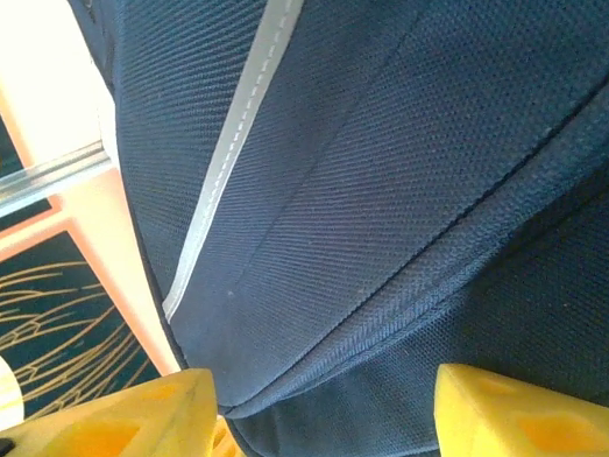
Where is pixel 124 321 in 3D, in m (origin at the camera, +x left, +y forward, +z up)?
(0.285, 0.732, -0.146)

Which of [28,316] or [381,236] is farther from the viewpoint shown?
[28,316]

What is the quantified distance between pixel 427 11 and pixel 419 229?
35 millimetres

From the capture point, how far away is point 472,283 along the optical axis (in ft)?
0.272

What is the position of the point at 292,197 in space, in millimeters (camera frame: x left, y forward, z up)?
(3, 103, 7)

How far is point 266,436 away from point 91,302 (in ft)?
2.150

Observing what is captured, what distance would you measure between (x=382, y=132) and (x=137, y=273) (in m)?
0.746

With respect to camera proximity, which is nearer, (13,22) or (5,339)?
(13,22)

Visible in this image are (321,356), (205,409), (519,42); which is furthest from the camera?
(321,356)

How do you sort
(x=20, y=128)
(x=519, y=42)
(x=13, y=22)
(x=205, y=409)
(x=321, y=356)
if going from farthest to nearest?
(x=20, y=128)
(x=13, y=22)
(x=321, y=356)
(x=205, y=409)
(x=519, y=42)

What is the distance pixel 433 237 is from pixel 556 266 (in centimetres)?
2.0

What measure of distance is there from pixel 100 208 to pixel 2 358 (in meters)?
0.267

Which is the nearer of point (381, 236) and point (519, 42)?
point (519, 42)

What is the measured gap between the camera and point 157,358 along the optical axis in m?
0.725

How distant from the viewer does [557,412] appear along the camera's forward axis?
2.73 inches

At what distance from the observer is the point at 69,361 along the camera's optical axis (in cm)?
69.2

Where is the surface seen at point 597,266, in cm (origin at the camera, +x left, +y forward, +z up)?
(-4.5, 7.0, -0.6)

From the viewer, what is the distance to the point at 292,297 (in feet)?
0.370

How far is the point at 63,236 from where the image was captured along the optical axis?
755mm

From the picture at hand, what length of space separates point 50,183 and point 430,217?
81.5cm

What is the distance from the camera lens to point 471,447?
7.3 cm

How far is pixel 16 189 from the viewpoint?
73.5 centimetres

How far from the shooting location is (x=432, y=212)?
0.255ft
